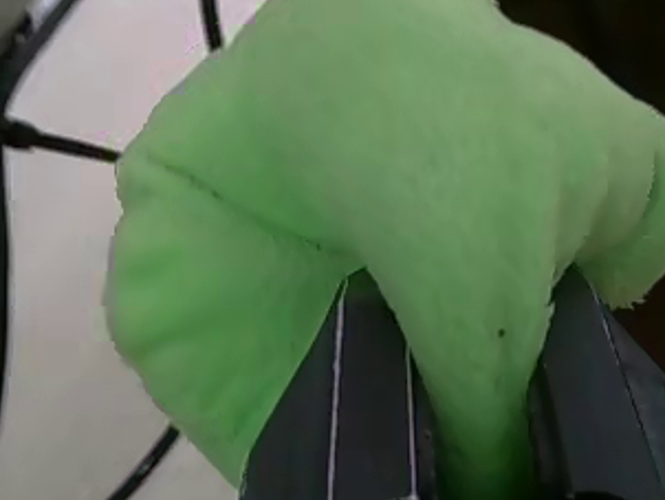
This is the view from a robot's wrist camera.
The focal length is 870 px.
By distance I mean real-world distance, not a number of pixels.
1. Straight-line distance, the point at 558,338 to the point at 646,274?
approx 40 mm
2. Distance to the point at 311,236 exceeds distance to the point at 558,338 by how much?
Roughly 29 mm farther from the camera.
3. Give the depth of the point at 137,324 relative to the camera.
Around 108 mm.
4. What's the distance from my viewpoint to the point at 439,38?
Looks like 78 mm.
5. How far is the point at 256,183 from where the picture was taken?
About 100 mm from the camera.
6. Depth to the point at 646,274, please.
Roughly 103 mm.
